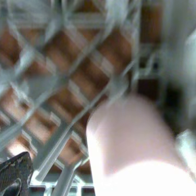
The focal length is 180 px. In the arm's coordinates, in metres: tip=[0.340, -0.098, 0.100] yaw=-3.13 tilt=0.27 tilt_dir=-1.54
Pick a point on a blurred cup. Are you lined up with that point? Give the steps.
Blurred cup: pixel (133, 147)
Spot straight below the gripper: (116, 146)
Offset right in the image ≈ 0.010 m
Offset up in the image ≈ 0.001 m
Image right, in the arm's axes = (cos(yaw), sin(yaw)) = (cos(-3.13), sin(-3.13)) = (-1.000, -0.012)
Image up, in the arm's axes = (-sin(yaw), cos(yaw)) = (0.012, -1.000)
Move = offset right × image right + offset up × image up = 0.010 × (-1.000, -0.012) + 0.001 × (0.012, -1.000) = (-0.010, -0.001) m
New position = tip + move = (0.340, -0.098) + (-0.010, -0.001) = (0.330, -0.099) m
Distance to move = √((-0.010)² + (-0.001)²) = 0.010 m
Lined up (within 0.02 m)? 0.010 < 0.02, so yes
